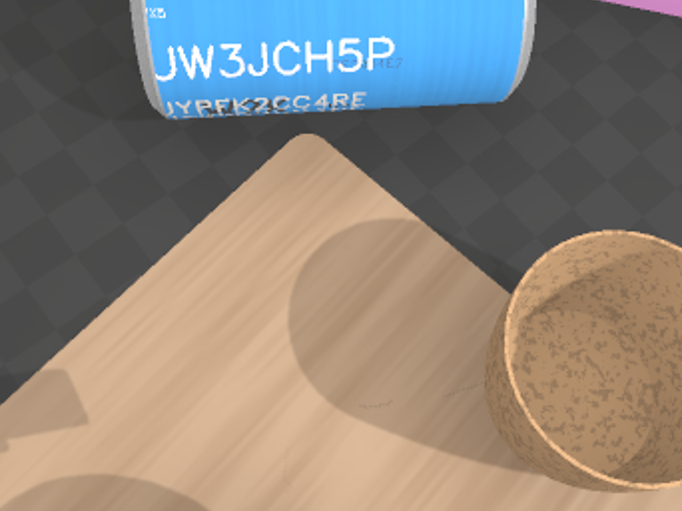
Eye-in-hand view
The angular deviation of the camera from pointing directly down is 21 deg.
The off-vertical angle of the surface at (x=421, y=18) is 47 deg.
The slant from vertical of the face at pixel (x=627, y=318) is 13 deg.
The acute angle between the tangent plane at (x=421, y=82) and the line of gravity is 7 deg.
